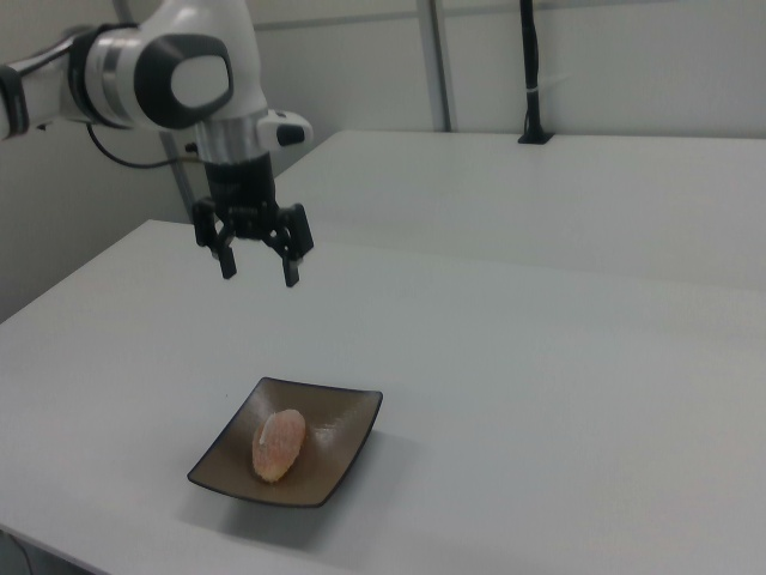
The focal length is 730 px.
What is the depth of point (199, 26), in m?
0.709
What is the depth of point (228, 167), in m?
0.824
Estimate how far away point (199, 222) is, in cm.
88.9
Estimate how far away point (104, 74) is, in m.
0.686
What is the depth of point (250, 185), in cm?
81.6
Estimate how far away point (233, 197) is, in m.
0.818
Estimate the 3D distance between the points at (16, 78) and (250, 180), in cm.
24.9
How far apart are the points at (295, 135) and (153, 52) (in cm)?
19.2
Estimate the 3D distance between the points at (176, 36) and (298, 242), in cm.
26.1
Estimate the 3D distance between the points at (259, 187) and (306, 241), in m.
0.086
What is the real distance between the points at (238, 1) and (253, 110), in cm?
11.0
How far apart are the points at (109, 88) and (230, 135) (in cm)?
13.4
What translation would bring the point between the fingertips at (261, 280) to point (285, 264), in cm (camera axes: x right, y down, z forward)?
3.6, -2.0, -4.3
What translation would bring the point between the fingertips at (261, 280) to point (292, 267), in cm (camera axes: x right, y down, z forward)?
4.4, -1.5, -4.0
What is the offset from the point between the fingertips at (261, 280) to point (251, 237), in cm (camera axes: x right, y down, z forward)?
-0.4, -5.1, -4.3
